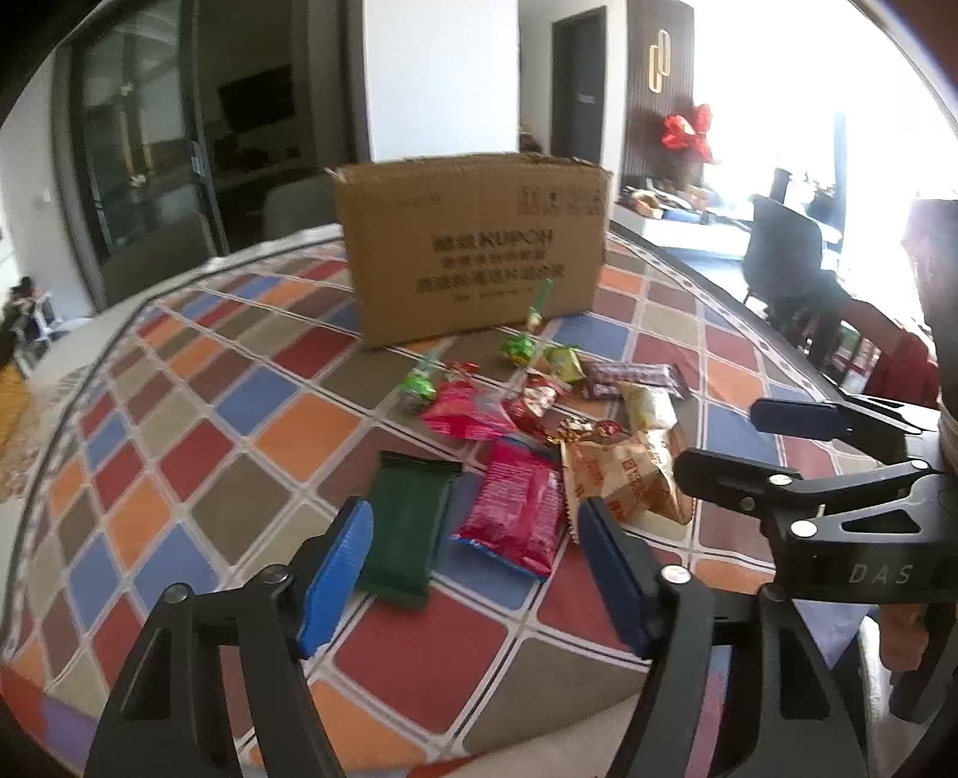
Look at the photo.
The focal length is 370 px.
How wide must the gripper open to fit around the pink packet at (515, 509)?
[A] 9.4 centimetres [B] 4.8 centimetres
=> [B] 4.8 centimetres
Using depth, how far is the dark green bar at (407, 526) from the pink packet at (515, 509)?
[A] 5.9 centimetres [B] 11.3 centimetres
=> [A] 5.9 centimetres
What depth would a depth sensor at the camera report for the dark green bar at (407, 526)?
[A] 32.6 centimetres [B] 56.0 centimetres [C] 19.0 centimetres
=> [C] 19.0 centimetres
